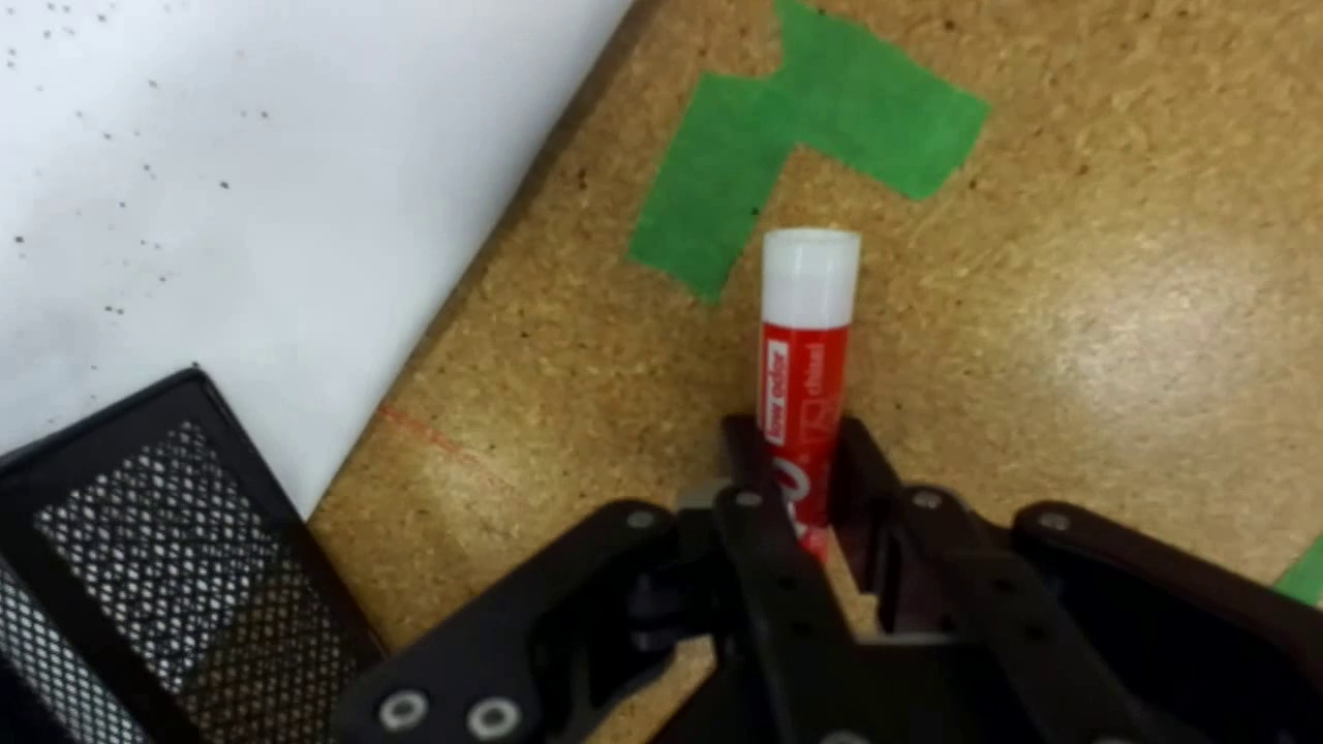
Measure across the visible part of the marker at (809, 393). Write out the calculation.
Physical size ≈ 1.6 cm
Endpoints: (759, 390), (841, 396)
Size in the image = √((841 - 759)² + (396 - 390)²) = 82 px
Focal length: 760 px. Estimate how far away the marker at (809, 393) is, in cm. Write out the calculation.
Distance from the camera = focal length × physical size / size in the image = 760 × 1.6 / 82 = 14.8 cm
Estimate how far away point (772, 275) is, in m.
0.146
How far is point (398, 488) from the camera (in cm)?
17.5
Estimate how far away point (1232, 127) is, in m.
0.143
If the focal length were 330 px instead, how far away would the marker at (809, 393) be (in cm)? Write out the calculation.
Distance from the camera = focal length × physical size / size in the image = 330 × 1.6 / 82 = 6.4 cm
